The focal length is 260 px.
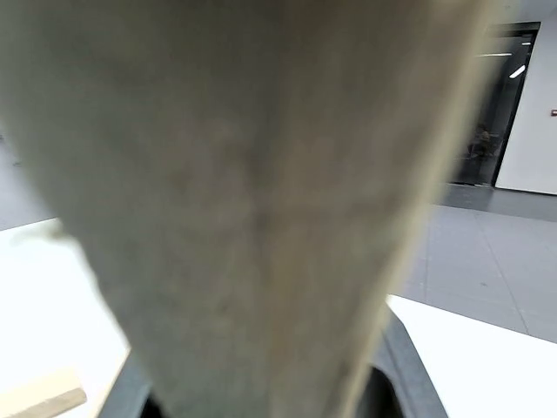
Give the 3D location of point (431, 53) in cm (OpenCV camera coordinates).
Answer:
(2.4, -2.7, 4.1)

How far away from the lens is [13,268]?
1.418 feet

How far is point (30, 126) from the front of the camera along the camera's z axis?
0.04 meters

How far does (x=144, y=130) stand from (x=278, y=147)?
2.1cm

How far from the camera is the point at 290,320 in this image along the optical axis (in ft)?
0.17

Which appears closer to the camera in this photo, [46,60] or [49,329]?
[46,60]

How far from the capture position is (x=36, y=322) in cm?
32.0

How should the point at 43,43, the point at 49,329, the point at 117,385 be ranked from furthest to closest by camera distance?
1. the point at 49,329
2. the point at 117,385
3. the point at 43,43

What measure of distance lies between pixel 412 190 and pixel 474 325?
40.9 centimetres

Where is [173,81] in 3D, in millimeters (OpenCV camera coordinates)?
(-15, -21, 39)

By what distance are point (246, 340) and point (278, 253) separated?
0.02 meters

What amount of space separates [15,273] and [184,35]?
22.46 inches

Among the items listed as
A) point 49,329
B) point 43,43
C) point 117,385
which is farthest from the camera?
point 49,329

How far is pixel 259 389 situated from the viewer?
0.179 feet

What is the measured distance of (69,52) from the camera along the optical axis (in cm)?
3.6

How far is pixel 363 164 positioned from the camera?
45mm

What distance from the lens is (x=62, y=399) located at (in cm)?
21.7

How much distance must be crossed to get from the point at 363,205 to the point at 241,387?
44mm

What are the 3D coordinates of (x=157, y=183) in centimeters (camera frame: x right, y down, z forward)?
(-1.9, -0.7, 4.2)

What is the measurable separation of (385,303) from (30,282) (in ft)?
1.74

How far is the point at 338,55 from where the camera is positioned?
0.04 m

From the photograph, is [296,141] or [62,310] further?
[62,310]
